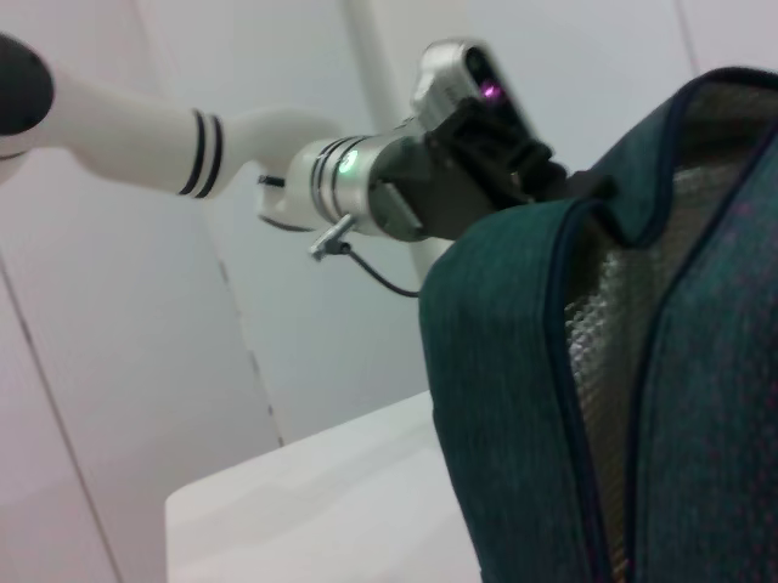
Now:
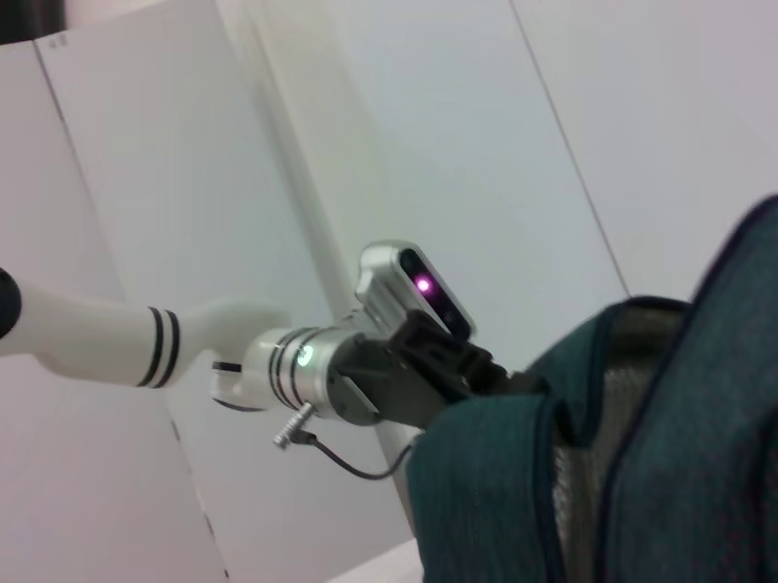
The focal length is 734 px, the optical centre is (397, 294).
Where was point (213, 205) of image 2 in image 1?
[257, 37]
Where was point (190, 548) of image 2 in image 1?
[235, 383]
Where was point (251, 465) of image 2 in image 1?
[293, 309]
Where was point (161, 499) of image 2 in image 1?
[206, 336]
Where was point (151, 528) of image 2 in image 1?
[197, 362]
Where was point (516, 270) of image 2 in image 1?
[579, 108]
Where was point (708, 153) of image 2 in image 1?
out of view
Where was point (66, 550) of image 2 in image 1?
[117, 378]
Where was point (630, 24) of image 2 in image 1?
out of view
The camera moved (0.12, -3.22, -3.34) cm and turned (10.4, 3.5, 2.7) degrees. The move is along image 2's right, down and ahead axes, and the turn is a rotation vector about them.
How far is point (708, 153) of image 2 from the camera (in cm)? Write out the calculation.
Same point in image 1: out of view, so can't triangulate
Estimated depth ≈ 61.9 cm
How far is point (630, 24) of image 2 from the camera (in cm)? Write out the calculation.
Same point in image 1: out of view, so can't triangulate
Estimated depth ≈ 64.7 cm
